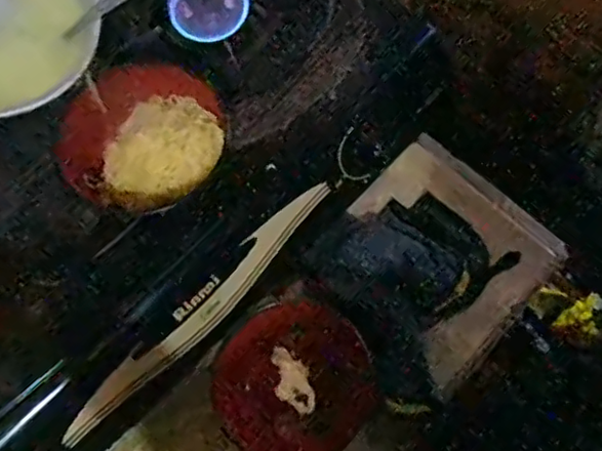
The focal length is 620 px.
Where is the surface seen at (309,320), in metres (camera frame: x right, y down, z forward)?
(0.009, 0.095, 0.634)

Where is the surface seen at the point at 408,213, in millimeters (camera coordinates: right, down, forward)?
(118, -13, 672)

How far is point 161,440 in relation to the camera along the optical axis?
0.603m

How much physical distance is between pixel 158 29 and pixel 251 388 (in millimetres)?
371

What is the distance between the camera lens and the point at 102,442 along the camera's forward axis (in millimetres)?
589

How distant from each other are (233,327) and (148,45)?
0.295 meters

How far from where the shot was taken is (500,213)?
0.666m

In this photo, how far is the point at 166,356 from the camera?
0.600 meters

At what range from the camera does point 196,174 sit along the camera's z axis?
0.539m

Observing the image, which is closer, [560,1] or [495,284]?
[560,1]

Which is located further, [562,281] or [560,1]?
[562,281]

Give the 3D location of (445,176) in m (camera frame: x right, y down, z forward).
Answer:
(0.162, -0.054, 0.683)

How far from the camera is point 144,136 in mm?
556

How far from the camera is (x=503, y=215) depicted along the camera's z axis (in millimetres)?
665

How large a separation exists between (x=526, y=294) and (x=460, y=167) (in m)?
0.158

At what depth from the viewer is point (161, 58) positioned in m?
0.641

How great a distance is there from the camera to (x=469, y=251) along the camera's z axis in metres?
0.652

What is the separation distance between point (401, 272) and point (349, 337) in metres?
0.089

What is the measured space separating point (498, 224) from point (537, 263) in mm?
58

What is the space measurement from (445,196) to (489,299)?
0.120m

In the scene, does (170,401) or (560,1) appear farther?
(170,401)
